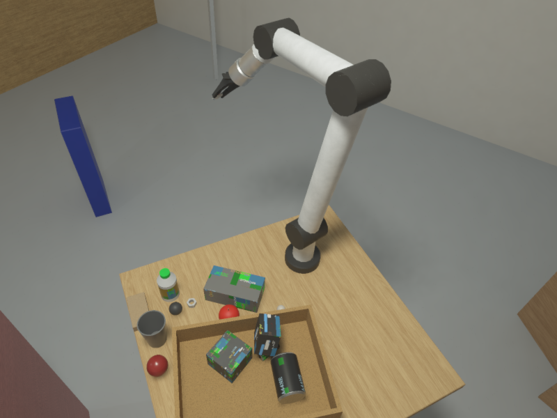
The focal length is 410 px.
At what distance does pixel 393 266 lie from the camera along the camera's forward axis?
8.341 ft

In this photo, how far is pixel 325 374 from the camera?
42.82 inches

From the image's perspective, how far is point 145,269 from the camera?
135.1 cm

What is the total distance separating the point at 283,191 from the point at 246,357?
6.324 ft

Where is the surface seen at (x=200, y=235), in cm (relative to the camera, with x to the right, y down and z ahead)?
(-50.4, 16.8, 264.1)

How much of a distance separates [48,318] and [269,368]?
63.54 inches

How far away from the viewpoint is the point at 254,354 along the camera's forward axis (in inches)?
45.97

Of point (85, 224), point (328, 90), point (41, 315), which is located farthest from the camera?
point (85, 224)

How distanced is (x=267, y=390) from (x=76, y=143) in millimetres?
1822

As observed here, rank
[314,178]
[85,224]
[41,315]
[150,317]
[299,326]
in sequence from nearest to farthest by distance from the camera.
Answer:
1. [314,178]
2. [150,317]
3. [299,326]
4. [41,315]
5. [85,224]

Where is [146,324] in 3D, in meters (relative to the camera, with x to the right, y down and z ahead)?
(-0.372, 0.325, 1.158)

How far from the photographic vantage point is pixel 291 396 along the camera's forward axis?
1.040 metres

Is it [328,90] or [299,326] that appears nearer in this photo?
[328,90]

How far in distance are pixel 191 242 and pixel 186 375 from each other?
1527 mm

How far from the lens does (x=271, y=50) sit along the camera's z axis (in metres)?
1.131

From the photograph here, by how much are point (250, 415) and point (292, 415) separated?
10.8cm

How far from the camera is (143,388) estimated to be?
1976 millimetres

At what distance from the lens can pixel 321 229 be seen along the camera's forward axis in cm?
126.5

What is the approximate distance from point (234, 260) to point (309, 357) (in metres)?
0.407

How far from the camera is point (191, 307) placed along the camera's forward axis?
126.0 centimetres

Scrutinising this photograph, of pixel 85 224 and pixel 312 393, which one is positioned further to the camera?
pixel 85 224

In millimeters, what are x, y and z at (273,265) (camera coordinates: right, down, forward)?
(-18, 191, 1384)

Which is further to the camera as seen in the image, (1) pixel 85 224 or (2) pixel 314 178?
(1) pixel 85 224
